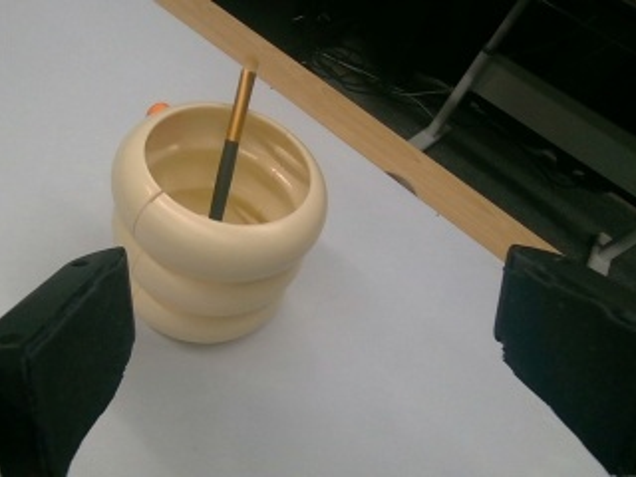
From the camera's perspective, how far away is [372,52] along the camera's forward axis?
6.180ft

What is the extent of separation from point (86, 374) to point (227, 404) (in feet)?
0.56

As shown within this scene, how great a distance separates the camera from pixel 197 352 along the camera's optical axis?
239 mm

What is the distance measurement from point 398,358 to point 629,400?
0.23 metres

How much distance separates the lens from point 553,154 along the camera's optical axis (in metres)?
1.93

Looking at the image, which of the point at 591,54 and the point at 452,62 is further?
the point at 452,62

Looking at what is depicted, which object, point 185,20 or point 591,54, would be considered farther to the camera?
point 591,54

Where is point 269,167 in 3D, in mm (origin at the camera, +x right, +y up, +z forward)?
(-29, 41, 250)

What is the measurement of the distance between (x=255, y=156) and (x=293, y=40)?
1.62m

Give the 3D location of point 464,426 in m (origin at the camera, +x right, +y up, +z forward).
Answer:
(0.090, -0.116, 0.276)

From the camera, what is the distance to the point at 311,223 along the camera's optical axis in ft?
0.65

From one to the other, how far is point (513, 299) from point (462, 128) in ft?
6.44

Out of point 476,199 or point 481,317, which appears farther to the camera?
point 476,199

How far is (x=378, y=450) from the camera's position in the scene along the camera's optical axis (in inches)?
9.70

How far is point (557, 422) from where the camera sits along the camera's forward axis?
0.30 m

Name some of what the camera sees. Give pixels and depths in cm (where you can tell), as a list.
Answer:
- stick (231,150)
- holder (219,239): 17.4 cm

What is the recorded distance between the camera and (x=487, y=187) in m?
1.70

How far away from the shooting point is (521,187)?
5.865 feet
